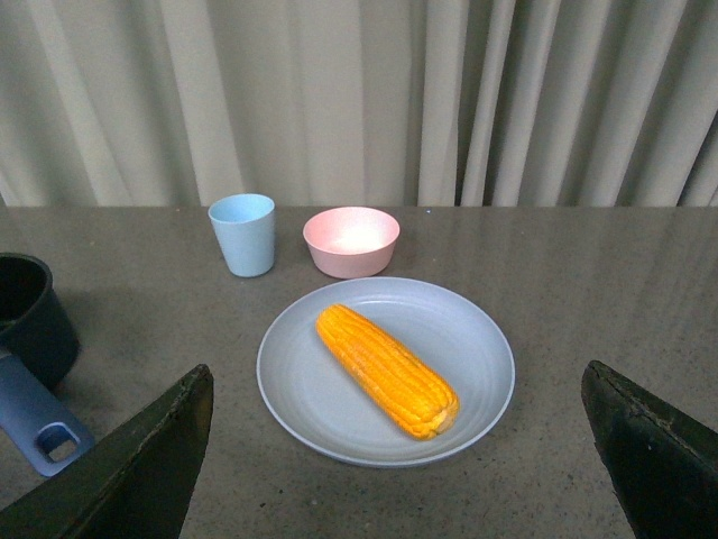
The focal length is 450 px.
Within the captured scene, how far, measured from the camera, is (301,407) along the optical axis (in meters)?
0.371

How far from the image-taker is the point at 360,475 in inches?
12.89

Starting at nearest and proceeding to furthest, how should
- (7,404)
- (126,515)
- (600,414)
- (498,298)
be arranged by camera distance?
(126,515) → (600,414) → (7,404) → (498,298)

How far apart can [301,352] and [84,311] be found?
264 millimetres

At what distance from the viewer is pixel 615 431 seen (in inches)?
3.46

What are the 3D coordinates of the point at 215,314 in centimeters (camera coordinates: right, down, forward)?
(-15.6, 4.4, 48.7)

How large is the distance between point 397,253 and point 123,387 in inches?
13.70

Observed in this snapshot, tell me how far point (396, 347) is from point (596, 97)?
508mm

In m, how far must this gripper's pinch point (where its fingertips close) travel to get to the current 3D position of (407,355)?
0.268

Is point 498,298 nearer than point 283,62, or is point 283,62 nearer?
point 498,298

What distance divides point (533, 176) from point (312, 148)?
0.342m

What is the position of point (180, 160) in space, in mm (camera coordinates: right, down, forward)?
(-284, -182, 706)

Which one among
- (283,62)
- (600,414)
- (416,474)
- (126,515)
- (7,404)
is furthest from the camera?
(283,62)

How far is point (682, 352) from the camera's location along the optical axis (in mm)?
432

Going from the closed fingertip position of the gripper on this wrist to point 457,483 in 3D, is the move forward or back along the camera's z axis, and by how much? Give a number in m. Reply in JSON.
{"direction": "forward", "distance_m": 0.221}

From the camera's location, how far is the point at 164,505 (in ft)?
0.260

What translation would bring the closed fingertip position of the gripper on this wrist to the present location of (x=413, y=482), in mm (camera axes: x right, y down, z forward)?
(31, 128, 222)

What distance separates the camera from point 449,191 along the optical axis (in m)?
0.690

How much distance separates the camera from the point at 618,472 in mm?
87

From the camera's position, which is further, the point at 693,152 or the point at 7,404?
the point at 693,152

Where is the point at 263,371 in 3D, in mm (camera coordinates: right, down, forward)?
(-82, 82, 380)

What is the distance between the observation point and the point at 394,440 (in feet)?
1.132

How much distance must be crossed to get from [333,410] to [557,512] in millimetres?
178

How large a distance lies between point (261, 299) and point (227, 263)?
0.095m

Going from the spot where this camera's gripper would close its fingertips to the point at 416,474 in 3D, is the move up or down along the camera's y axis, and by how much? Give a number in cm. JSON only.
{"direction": "down", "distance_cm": 12.4}

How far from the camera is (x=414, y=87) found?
62.5 cm

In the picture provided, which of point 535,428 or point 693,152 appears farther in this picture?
point 693,152
